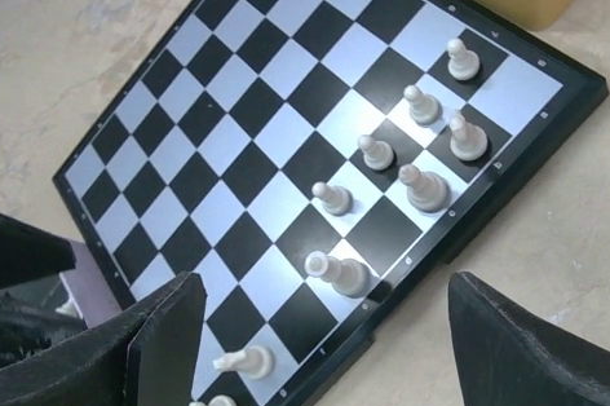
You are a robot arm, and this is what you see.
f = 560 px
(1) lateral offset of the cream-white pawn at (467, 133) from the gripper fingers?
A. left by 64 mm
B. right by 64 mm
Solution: B
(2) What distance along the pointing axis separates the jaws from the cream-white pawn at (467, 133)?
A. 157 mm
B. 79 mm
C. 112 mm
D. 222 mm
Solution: C
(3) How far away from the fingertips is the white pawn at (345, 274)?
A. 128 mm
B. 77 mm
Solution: A
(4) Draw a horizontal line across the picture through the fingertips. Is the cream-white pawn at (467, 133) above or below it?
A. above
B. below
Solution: A
